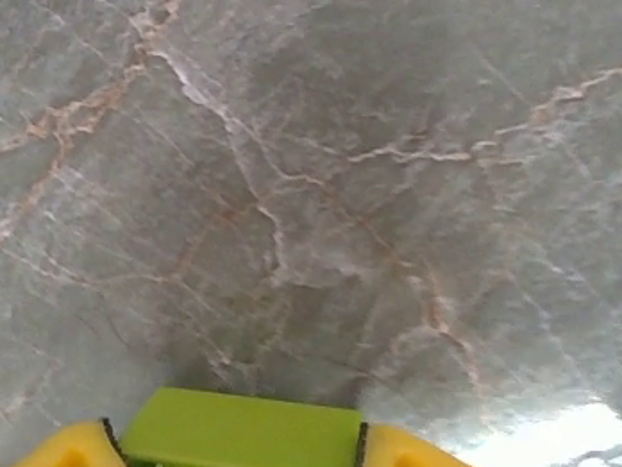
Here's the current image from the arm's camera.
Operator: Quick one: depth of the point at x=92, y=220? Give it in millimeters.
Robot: Approximately 106 millimeters.
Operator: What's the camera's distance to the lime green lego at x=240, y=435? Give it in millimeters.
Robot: Its depth is about 92 millimeters.
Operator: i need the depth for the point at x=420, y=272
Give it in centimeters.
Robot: The depth is 10.6 centimeters.
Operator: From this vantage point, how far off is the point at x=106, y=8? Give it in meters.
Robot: 0.099 meters from the camera.
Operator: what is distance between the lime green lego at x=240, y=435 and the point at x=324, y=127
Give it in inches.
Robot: approx 1.7 inches
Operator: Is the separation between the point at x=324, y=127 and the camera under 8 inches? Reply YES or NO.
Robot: YES
